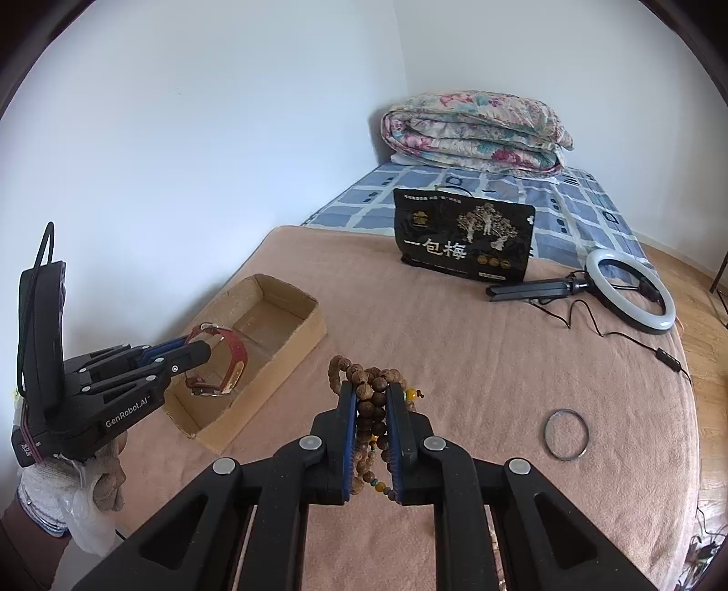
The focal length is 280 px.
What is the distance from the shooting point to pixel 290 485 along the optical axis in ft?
0.185

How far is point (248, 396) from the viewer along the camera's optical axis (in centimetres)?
31.3

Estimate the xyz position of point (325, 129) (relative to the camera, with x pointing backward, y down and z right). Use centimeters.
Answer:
(-72.2, -57.9, -12.5)

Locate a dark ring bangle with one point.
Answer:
[566,434]

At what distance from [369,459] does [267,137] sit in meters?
0.706

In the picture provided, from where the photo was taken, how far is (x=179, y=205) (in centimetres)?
41.7

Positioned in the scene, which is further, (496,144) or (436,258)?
(496,144)

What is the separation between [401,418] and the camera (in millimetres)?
87

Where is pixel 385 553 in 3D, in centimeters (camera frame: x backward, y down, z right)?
(-20.7, 23.7, 2.0)

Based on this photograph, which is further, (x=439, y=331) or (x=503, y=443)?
(x=439, y=331)

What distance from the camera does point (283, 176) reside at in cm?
64.4

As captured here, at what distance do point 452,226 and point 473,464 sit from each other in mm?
425

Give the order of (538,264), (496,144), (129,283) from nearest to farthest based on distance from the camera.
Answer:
(129,283) < (538,264) < (496,144)

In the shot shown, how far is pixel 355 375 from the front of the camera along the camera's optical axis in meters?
0.120

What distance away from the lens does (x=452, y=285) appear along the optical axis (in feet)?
1.531

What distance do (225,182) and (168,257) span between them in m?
0.204

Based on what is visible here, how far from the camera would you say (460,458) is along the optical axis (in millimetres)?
66

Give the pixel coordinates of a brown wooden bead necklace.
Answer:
[364, 377]

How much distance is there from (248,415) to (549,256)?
0.635 meters
